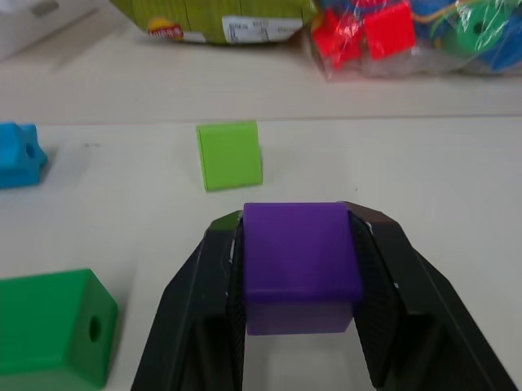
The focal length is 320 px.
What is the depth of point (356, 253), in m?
0.078
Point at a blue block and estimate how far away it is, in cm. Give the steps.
Pixel: (17, 154)
Opposite edges: (23, 125), (23, 186)
Span in the image = 186 - 125 = 61 px
Actual span ~ 3.2 cm
Depth = focal length * actual span / span in the image = 320 * 3.2 / 61 = 16.8 cm
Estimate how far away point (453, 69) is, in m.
0.258
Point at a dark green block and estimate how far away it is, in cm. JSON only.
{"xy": [50, 327], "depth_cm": 8.2}
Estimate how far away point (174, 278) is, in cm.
6.5
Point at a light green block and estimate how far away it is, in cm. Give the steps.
Pixel: (230, 152)
Opposite edges: (226, 123), (234, 187)
Span in the image = sqrt((234 - 226)**2 + (187 - 123)**2) = 64 px
Actual span ~ 3.2 cm
Depth = focal length * actual span / span in the image = 320 * 3.2 / 64 = 16.0 cm
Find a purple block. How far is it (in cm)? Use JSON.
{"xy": [298, 261], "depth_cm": 7.6}
